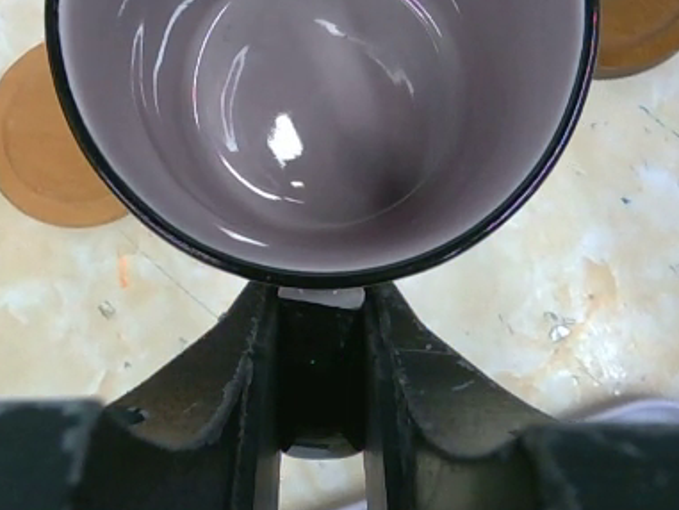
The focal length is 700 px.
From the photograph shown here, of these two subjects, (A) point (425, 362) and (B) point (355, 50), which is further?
(B) point (355, 50)

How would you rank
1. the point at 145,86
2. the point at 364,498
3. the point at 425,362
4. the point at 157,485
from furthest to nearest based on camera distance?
the point at 364,498 > the point at 145,86 > the point at 425,362 > the point at 157,485

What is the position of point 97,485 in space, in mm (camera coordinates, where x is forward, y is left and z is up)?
(40, 14, -13)

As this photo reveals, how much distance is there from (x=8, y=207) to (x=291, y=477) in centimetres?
16.9

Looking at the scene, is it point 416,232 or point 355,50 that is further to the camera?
point 355,50

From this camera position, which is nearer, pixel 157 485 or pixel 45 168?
pixel 157 485

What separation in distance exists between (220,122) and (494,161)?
0.178 feet

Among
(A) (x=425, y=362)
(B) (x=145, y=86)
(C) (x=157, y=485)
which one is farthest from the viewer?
(B) (x=145, y=86)

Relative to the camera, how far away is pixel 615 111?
30.3 centimetres

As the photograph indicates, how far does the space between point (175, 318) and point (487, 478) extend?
0.856 ft

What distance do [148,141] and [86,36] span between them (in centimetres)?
2.2

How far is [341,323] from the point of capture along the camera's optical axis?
125 mm

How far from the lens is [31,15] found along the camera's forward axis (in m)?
0.32

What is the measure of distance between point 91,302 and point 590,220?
0.705 ft

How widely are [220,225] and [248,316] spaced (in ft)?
0.05

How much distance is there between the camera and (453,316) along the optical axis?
11.52 inches

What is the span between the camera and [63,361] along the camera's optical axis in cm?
29.4

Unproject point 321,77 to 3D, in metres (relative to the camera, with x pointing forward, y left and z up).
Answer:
(0.137, 0.004, 0.035)

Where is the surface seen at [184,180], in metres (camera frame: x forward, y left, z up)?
(0.123, 0.028, 0.013)

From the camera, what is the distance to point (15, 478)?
3.3 centimetres

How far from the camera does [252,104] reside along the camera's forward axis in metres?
0.14

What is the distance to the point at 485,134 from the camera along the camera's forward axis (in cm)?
12.1

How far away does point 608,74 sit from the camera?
0.980 ft
